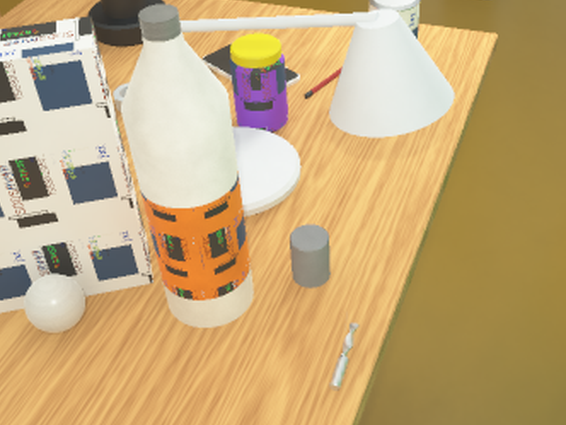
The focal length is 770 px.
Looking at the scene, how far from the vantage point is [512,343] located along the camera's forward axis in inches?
61.53

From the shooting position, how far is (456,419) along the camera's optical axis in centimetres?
143.9

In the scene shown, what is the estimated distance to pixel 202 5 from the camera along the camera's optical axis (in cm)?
127.8

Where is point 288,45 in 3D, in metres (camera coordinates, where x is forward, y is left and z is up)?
(1.163, -0.009, 0.252)

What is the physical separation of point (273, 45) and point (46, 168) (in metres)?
0.358

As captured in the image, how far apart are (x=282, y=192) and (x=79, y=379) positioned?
30.6cm

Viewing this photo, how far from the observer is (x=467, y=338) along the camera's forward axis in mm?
1580

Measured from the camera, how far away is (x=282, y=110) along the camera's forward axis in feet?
3.206

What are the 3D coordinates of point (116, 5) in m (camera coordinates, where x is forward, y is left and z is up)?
(1.169, 0.250, 0.310)

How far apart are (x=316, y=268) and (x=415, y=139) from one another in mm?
282

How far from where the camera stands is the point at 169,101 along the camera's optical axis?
595mm

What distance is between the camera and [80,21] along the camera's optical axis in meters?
0.657

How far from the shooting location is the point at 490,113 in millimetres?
2182
